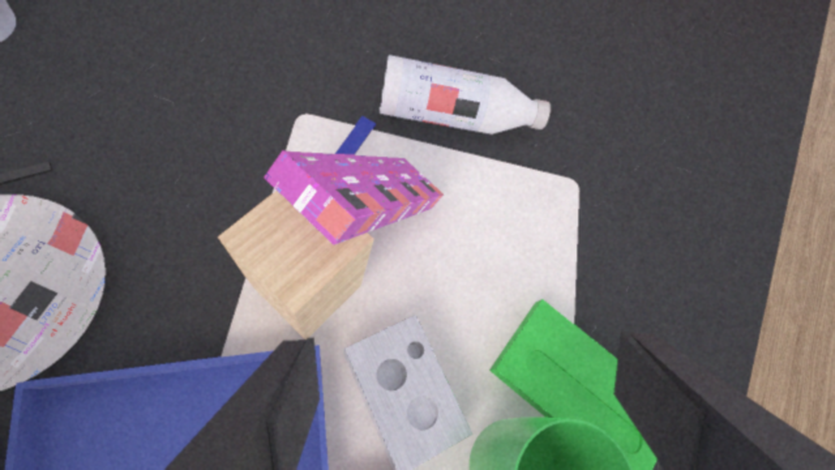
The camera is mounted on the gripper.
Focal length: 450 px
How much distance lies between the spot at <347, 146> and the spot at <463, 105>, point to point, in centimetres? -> 12.6
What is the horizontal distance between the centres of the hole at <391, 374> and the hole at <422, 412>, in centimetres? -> 3.8
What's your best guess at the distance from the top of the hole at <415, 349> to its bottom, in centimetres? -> 2.0
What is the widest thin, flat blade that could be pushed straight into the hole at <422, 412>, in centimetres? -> 2.5
